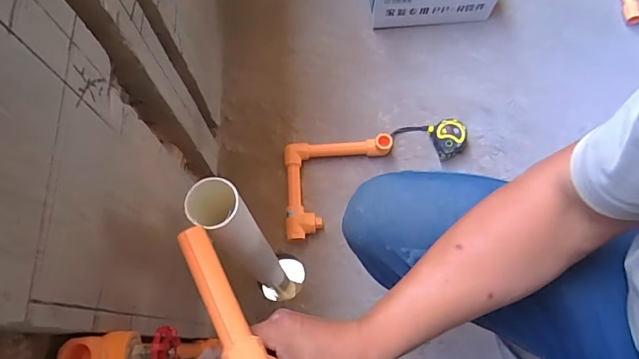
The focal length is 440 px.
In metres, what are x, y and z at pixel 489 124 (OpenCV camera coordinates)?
(0.366, -0.118, 0.946)

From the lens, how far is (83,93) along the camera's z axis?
1.296 ft

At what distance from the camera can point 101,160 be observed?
42.0cm

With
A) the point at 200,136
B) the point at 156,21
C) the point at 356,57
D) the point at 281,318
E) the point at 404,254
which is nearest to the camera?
the point at 281,318

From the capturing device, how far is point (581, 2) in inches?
40.40

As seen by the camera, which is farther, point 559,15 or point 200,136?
point 559,15

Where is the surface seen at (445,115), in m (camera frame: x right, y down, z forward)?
(0.274, -0.139, 0.956)

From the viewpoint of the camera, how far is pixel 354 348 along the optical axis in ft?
1.293

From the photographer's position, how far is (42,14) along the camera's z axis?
343mm

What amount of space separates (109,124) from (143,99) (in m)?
0.177

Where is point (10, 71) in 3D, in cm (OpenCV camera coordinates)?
(-21.3, -7.5, 30.4)

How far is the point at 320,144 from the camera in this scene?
2.970 ft

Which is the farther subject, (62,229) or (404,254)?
(404,254)

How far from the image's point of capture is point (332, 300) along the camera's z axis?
824 mm

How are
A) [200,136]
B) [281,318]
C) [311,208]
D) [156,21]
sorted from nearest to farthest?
[281,318], [156,21], [200,136], [311,208]

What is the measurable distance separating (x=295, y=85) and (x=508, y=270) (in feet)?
2.244

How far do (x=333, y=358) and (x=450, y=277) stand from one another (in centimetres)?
12.7

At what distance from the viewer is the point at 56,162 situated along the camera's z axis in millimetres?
347

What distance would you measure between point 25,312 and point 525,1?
43.22 inches

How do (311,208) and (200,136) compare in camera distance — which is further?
(311,208)

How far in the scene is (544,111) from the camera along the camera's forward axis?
37.55 inches

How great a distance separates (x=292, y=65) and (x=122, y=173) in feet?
2.005

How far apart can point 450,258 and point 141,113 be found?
483 millimetres
